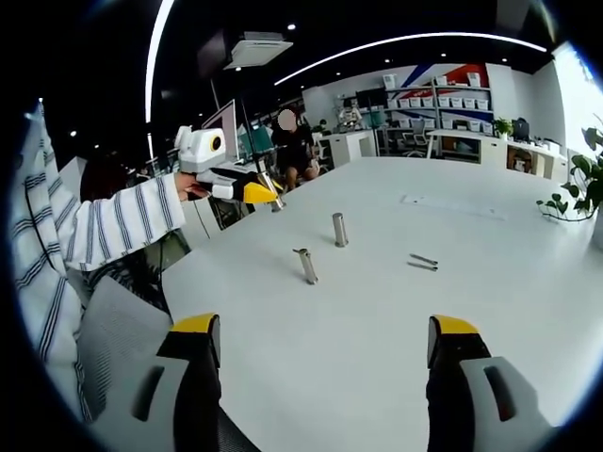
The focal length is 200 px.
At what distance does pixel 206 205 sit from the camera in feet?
5.964

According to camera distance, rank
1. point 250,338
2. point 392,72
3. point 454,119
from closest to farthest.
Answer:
1. point 250,338
2. point 454,119
3. point 392,72

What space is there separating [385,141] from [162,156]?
5.767m

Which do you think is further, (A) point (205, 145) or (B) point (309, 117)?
(B) point (309, 117)

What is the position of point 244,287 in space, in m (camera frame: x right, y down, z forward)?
(-0.127, 0.105, 0.335)

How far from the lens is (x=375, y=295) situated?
26.3 centimetres

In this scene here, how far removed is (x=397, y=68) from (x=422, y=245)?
5.829 meters

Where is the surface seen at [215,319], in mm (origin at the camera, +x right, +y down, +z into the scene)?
(-59, 53, 99)

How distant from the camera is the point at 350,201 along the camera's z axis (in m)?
0.567

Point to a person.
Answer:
(297,146)

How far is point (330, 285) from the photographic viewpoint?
0.987 feet

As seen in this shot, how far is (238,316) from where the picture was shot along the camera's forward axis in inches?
10.80

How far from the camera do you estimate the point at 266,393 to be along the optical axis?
162 mm

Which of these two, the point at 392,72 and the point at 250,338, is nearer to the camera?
the point at 250,338

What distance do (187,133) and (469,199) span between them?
665mm

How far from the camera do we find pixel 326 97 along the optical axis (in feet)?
17.181

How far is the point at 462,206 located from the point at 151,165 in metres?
5.495

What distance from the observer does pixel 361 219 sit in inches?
18.24
